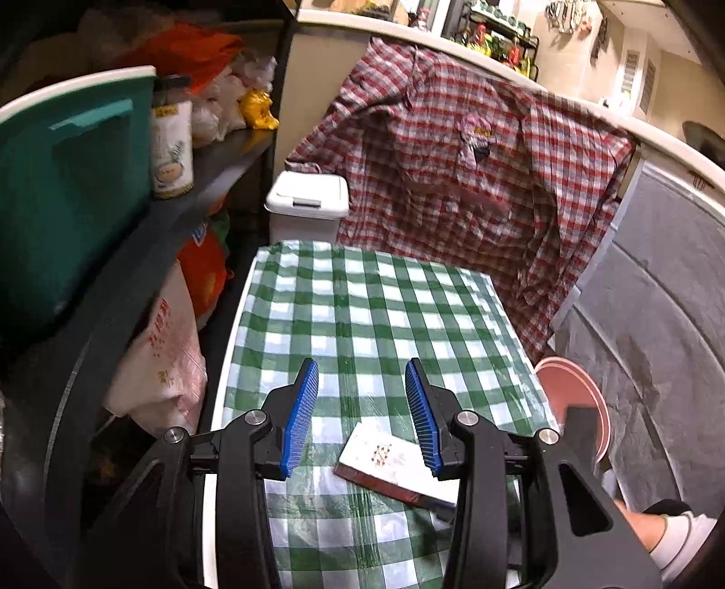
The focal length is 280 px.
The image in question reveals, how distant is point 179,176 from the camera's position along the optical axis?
258mm

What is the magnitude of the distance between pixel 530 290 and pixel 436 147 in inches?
18.53

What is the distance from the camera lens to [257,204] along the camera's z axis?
785mm

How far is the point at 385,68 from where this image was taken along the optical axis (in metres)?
0.54

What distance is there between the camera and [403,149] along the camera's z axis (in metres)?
0.67

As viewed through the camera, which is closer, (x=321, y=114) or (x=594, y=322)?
(x=594, y=322)

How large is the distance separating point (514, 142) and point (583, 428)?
68.1 cm

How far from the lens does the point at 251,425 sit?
0.238 feet

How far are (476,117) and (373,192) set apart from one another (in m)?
0.38

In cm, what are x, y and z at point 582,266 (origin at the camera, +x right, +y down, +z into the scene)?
(55.8, -7.2, 54.4)

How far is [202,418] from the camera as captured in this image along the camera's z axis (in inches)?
15.51

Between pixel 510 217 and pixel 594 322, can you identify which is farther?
pixel 510 217

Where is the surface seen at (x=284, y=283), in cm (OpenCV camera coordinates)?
(-12.3, -1.8, 42.3)

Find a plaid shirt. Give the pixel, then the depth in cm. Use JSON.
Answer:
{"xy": [453, 150], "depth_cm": 65.5}

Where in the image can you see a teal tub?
[68, 200]

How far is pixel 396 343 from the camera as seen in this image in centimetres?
38.6

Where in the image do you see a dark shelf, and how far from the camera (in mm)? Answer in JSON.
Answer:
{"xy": [218, 168], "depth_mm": 357}

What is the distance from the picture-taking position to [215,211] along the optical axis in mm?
473

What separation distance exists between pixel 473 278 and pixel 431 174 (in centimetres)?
34.3

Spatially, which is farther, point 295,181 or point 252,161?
point 295,181

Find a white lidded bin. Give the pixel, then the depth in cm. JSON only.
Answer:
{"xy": [308, 200], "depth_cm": 59.8}

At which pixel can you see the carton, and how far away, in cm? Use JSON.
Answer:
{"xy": [390, 458], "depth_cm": 22.8}
